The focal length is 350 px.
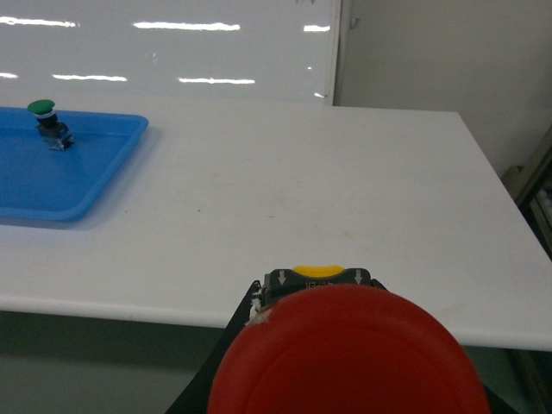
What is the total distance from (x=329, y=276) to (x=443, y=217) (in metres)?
0.450

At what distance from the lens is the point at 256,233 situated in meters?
0.460

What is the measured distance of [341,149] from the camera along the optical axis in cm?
61.1

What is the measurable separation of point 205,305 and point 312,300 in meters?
0.322

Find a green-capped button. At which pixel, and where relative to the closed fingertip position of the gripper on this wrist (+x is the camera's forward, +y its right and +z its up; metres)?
(42,107), offset (0.446, -0.385, 0.192)

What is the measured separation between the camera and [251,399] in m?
0.067

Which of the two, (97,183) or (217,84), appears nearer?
(97,183)

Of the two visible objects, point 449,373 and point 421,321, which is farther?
point 421,321

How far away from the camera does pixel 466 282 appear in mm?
415

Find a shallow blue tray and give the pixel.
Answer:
(51,185)

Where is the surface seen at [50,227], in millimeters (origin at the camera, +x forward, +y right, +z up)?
(453, -302, -16)

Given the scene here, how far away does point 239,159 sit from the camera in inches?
22.87

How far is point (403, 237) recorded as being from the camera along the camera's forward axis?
0.464 m

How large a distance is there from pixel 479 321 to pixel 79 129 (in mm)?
679

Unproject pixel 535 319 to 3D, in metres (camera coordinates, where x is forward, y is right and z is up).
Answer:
(0.383, 0.277, -0.115)

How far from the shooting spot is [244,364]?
2.58 inches

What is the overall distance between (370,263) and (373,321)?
357 millimetres

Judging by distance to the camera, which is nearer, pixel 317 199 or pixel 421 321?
pixel 421 321

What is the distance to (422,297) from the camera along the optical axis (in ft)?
1.305

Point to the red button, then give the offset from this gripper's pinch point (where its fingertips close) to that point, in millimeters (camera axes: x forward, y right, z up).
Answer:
[344,353], offset (-32, 3, -4)
